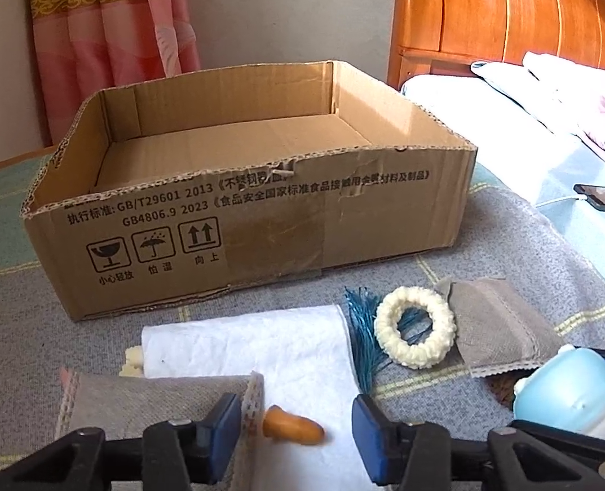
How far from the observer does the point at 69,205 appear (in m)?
0.173

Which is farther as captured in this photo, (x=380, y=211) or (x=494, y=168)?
(x=494, y=168)

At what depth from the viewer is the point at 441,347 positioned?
7.47 inches

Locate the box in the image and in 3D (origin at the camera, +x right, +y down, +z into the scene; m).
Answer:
[245, 219], at (-0.028, -0.014, 0.210)

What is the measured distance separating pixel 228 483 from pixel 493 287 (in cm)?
17.9

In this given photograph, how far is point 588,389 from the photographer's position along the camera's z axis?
11.4cm

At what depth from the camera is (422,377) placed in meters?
0.195

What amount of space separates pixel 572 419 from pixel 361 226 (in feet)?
0.499

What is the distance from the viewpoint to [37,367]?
189 mm

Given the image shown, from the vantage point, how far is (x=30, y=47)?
627 millimetres

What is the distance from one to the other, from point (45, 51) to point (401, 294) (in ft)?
2.615

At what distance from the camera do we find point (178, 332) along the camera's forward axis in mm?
184

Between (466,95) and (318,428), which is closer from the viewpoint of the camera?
(318,428)

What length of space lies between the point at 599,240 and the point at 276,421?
64.4 cm

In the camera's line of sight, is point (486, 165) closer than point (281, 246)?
No

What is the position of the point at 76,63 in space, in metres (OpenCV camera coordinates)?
(-0.426, -0.367, 0.674)

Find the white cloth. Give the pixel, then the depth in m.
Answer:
(256, 354), 0.178 m

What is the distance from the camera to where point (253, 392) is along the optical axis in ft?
0.534

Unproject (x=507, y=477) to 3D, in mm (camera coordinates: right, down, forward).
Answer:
(39, 42, 63)

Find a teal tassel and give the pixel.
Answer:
[361,343]
